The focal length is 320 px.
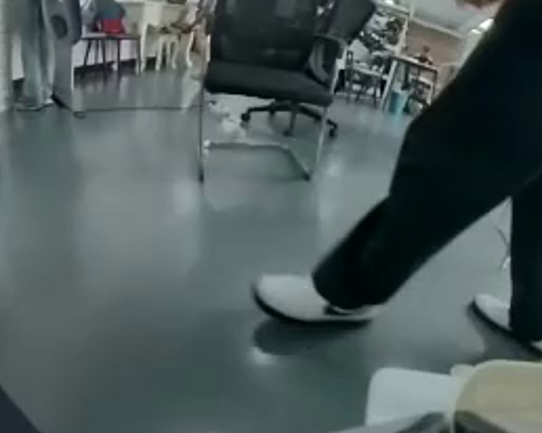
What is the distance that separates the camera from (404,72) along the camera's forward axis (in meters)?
4.497

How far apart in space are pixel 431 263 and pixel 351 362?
0.559 m

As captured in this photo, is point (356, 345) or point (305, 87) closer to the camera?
point (356, 345)

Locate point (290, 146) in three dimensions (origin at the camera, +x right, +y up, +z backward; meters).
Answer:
(0.105, 0.423, -2.004)

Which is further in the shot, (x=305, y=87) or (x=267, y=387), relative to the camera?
(x=305, y=87)

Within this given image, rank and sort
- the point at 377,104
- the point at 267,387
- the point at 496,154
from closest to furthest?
the point at 496,154 → the point at 267,387 → the point at 377,104

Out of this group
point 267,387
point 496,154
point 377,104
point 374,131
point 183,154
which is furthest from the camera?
point 377,104

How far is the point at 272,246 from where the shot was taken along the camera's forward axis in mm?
1101

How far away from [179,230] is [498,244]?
1.335m

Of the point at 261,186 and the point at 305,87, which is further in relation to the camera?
the point at 261,186

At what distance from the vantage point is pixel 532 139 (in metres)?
0.362

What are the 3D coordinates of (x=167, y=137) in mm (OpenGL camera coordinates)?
(-585, 426, -1921)

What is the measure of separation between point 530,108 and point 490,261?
97.6 cm

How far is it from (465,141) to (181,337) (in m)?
0.747

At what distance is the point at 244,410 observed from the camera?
62.6 cm

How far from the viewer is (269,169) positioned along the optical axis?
165.0 cm

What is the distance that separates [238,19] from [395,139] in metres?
1.650

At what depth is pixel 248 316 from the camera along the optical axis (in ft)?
2.773

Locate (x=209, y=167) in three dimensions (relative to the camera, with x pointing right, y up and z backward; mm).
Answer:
(-290, 226, -1614)

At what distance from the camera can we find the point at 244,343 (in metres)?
0.773

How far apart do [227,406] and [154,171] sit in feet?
3.760

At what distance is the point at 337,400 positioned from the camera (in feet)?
2.059

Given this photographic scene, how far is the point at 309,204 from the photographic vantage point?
137.2 cm
